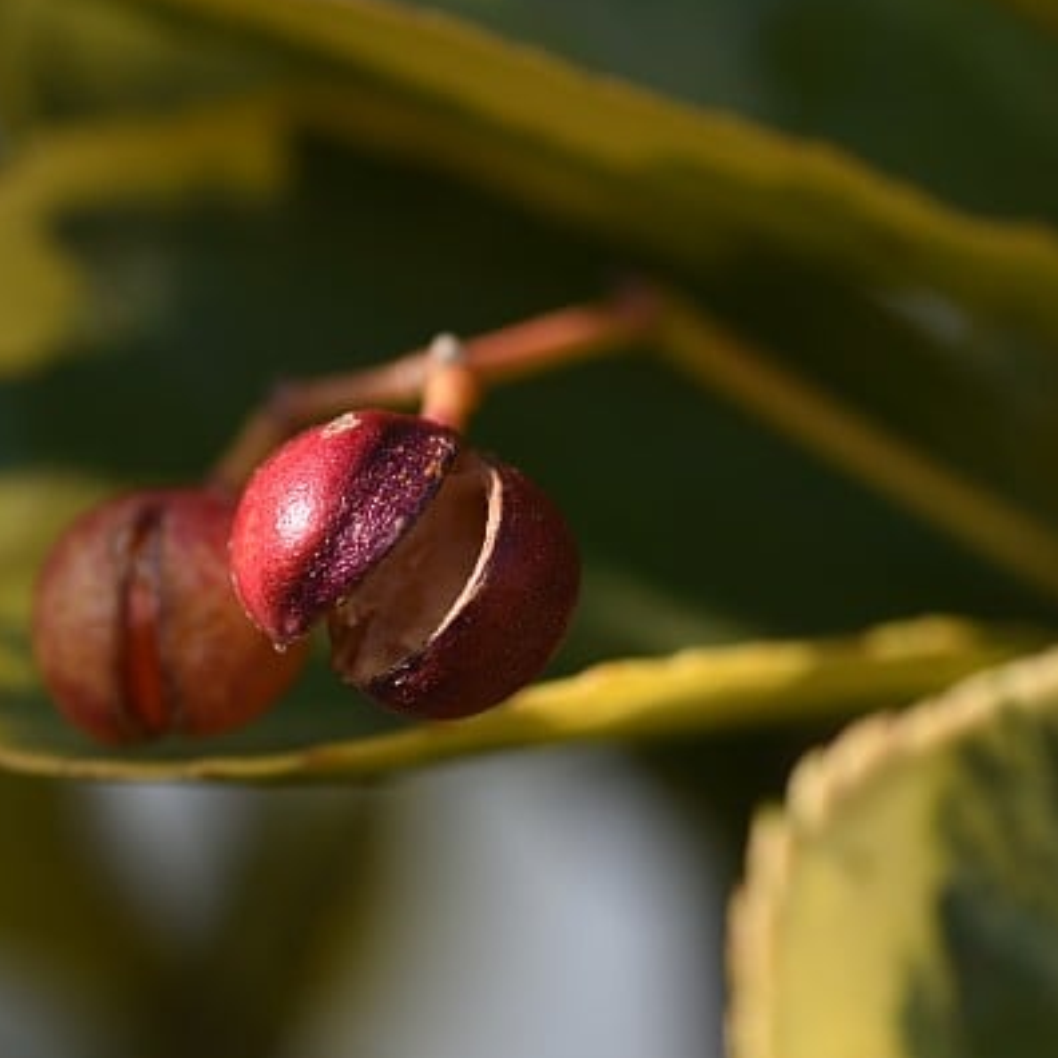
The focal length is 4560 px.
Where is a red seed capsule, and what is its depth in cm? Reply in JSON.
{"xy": [407, 562], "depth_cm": 10.5}
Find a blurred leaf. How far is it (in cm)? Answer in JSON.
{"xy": [169, 372], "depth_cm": 13.3}
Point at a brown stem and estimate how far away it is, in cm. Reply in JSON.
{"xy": [447, 372], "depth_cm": 11.2}
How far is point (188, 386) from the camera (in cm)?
13.3
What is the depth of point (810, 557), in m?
0.130
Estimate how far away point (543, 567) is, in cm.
10.3
